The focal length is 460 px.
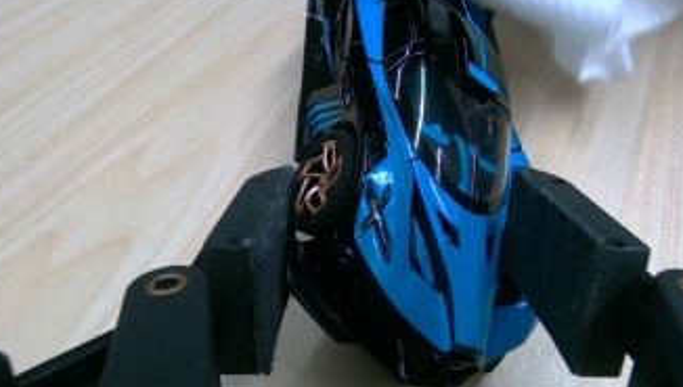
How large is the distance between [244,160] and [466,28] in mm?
91

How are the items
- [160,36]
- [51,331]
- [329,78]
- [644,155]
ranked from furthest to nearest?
[160,36] → [644,155] → [51,331] → [329,78]

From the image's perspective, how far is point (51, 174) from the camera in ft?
0.516

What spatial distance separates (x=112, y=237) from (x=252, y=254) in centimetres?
9.4

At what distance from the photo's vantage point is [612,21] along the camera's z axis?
12.9 cm

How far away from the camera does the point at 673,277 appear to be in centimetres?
6.3

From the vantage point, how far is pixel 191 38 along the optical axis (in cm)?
19.7

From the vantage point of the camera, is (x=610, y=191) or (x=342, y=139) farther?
(x=610, y=191)

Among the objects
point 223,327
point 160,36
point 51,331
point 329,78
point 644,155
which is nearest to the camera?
point 223,327

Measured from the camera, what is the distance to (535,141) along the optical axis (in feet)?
0.515

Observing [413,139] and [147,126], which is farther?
[147,126]

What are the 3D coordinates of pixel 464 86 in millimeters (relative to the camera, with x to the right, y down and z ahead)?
(24, -21, 87)

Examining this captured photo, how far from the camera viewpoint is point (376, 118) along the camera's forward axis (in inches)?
3.32

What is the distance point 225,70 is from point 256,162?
0.052 m

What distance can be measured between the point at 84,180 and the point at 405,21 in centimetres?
12.2

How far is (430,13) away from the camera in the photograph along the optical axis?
0.296 ft

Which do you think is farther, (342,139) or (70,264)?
(70,264)

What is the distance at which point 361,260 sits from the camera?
0.077m

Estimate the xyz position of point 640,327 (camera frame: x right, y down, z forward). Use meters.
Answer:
(0.044, 0.020, 0.065)

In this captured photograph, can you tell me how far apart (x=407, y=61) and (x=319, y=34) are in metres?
0.033

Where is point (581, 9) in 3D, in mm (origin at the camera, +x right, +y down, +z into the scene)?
(71, -55, 128)

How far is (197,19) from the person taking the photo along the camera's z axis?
8.04 inches
